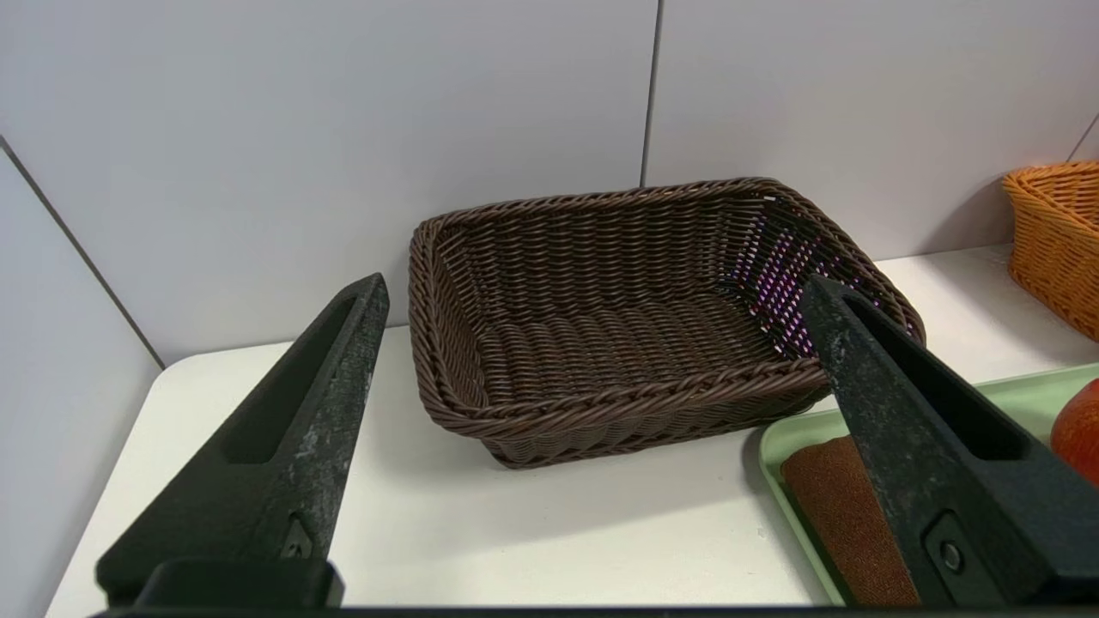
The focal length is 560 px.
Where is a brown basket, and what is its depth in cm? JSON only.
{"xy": [612, 342], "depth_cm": 44.3}
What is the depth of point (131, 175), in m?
0.360
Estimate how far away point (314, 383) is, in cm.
8.7
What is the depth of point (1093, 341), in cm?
45.3
